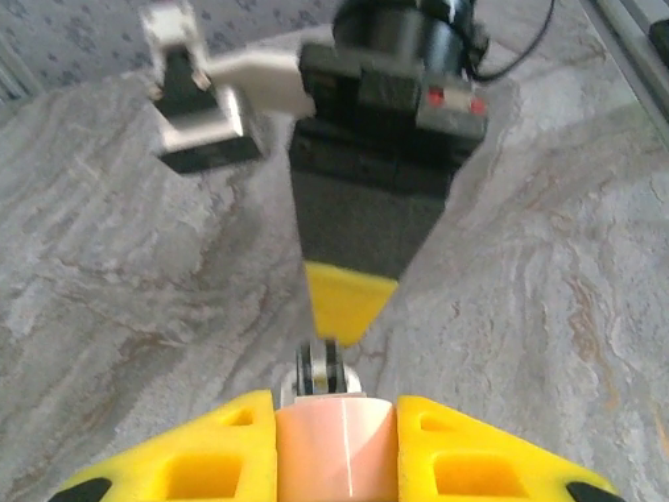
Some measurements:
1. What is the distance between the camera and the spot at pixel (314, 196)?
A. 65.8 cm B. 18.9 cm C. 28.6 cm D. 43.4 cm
B. 18.9 cm
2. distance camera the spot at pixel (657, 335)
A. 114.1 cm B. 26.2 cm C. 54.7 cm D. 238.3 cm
B. 26.2 cm
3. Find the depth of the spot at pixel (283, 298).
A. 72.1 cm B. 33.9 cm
B. 33.9 cm
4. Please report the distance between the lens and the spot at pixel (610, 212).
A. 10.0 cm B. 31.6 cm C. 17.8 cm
B. 31.6 cm
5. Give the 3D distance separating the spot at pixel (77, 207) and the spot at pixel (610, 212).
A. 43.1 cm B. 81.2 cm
A. 43.1 cm
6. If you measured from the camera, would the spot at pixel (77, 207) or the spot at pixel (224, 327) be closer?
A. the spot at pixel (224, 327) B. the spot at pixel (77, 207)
A. the spot at pixel (224, 327)
